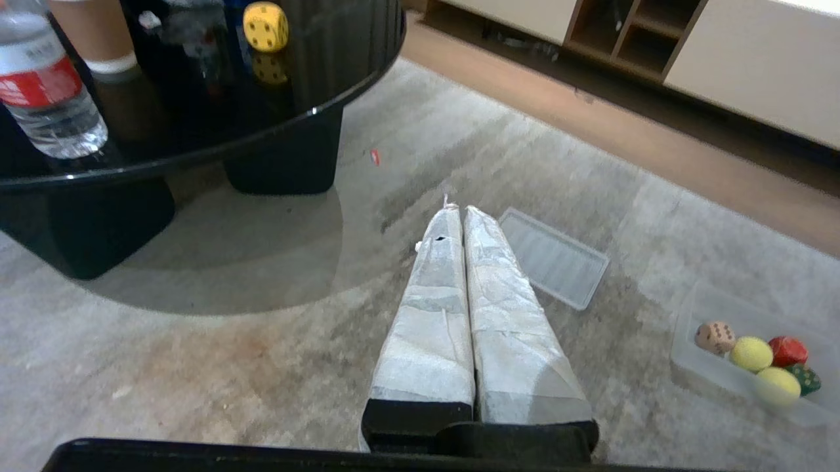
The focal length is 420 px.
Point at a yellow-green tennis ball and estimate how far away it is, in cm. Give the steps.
Pixel: (751, 356)
Edges: (745, 368), (760, 339)
Size in pixels = √((760 − 745)² + (368 − 339)²) = 33 px
Physical size ≈ 6.4 cm
Depth = focal length × physical size / size in pixels = 420 × 6.4 / 33 = 81.5 cm
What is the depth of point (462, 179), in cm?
113.2
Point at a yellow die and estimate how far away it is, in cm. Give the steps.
Pixel: (264, 18)
Edges: (243, 26), (287, 26)
Size in pixels = 287 − 243 = 44 px
Physical size ≈ 6.0 cm
Depth = focal length × physical size / size in pixels = 420 × 6.0 / 44 = 57.3 cm
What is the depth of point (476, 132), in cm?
129.1
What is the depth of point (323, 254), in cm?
92.2
